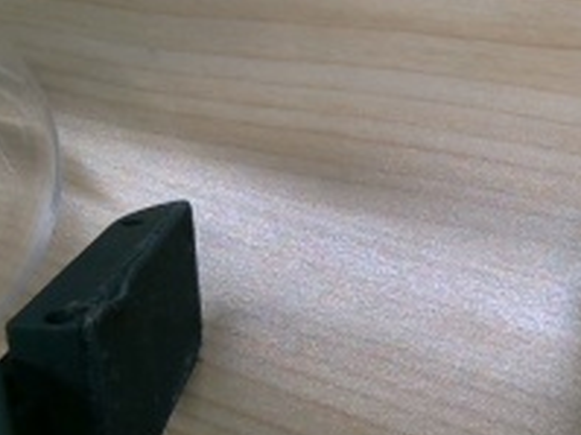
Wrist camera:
pixel (512, 270) camera distance ... 0.107 m.
pixel (138, 18) distance to camera ... 0.144 m.
real distance pixel (185, 173) to pixel (138, 24) ... 0.041 m.
pixel (529, 197) observed depth ... 0.113 m.
